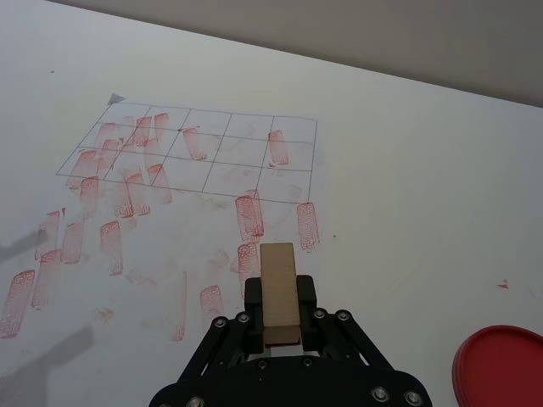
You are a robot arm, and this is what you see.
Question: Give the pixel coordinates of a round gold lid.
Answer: can't see any round gold lid

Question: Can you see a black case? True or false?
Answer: false

Question: Can you estimate how far the spot at [360, 378] is from the stamp at [280, 289]? In inches, please.
Answer: 2.6 in

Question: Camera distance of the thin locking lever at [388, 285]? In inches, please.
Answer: not in frame

